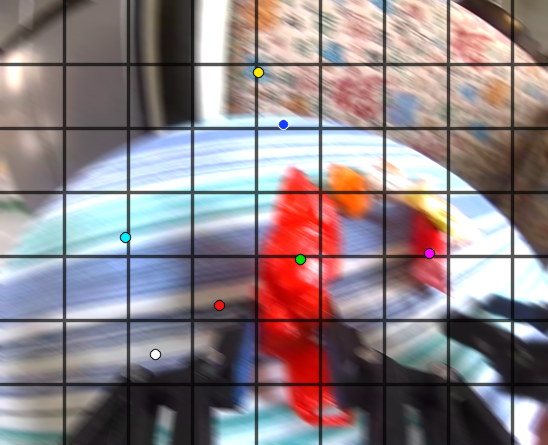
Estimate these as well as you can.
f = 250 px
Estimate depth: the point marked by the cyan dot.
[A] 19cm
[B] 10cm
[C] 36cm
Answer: A
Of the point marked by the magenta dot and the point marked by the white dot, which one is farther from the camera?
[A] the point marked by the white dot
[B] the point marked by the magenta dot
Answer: B
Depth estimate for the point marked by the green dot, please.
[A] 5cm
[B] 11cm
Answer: B
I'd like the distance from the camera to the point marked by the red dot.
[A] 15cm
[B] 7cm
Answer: A
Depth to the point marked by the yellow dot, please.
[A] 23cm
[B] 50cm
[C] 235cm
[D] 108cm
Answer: B
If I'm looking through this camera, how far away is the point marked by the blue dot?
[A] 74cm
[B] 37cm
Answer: B
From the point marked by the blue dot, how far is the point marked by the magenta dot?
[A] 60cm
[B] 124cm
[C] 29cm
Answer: C
